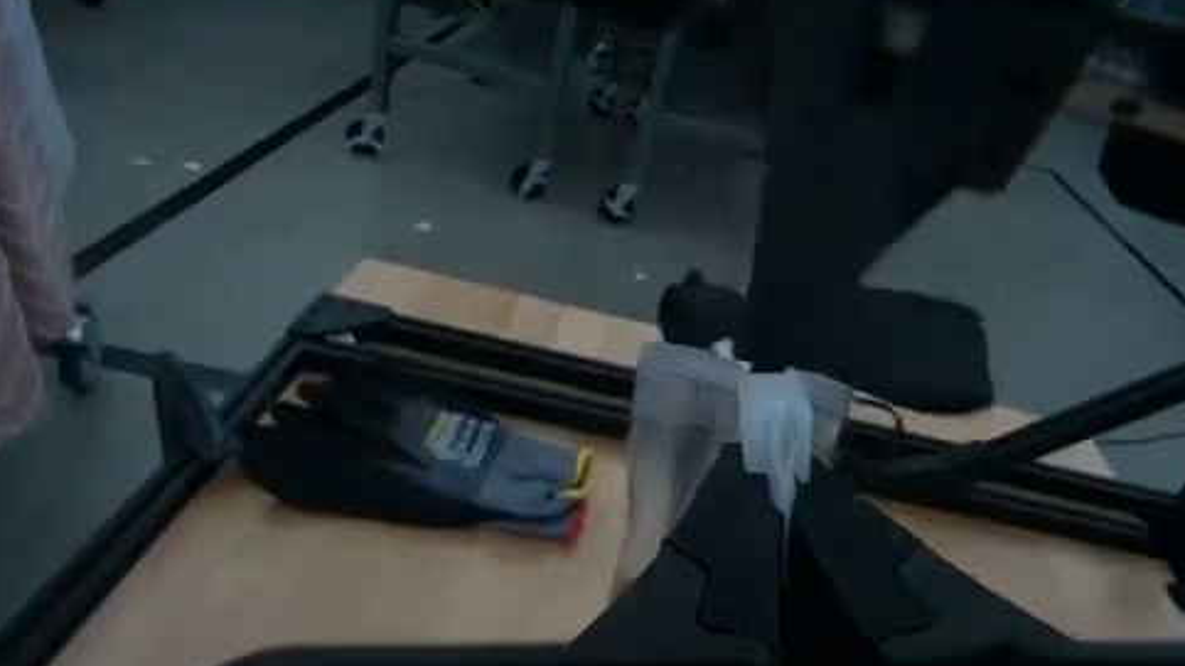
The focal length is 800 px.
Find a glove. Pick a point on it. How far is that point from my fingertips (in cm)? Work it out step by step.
Where the fingertips would meet: at (774, 478), depth ≈ 11.0 cm
Glove: at (392, 455), depth ≈ 52.3 cm
Ahead = object depth - fingertip depth = 52.3 - 11.0 = 41.3 cm
Right of the fingertips ≈ -21.3 cm
Down from the fingertips ≈ 5.8 cm
Total distance = √(ahead² + right² + down²) = √(41.3² + (-21.3)² + 5.8²) = 46.8 cm
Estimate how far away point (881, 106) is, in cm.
15.4
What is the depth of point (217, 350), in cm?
174.0
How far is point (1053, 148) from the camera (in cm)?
511.4
